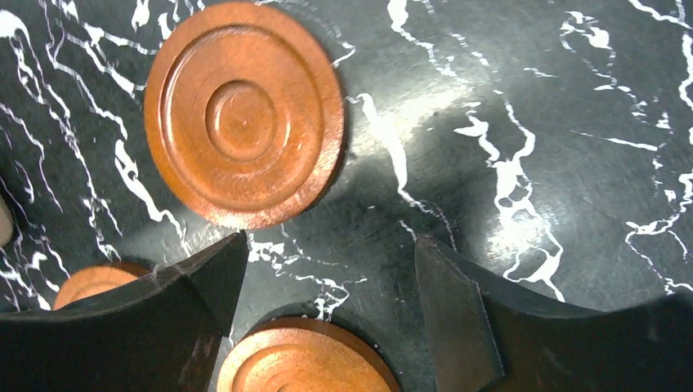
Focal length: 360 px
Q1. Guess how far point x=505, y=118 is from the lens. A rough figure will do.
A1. About 15 centimeters.

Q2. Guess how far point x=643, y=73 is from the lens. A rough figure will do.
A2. About 14 centimeters.

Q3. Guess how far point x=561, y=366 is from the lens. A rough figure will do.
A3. About 5 centimeters.

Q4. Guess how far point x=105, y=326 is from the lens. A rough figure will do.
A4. About 6 centimeters.

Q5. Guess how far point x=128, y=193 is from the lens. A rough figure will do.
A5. About 21 centimeters.

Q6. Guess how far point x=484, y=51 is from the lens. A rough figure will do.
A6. About 15 centimeters.

